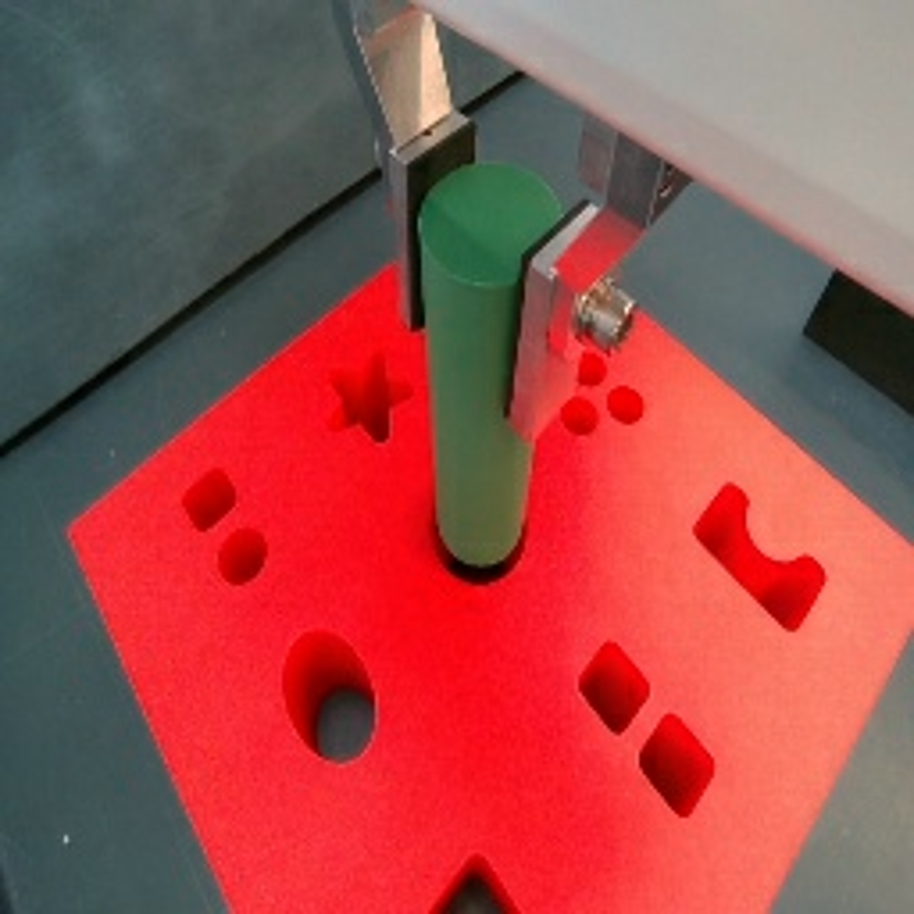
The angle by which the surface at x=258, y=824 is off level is 1°.
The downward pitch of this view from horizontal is 55°.
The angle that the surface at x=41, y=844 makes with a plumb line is 90°.
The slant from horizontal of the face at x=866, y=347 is 90°.
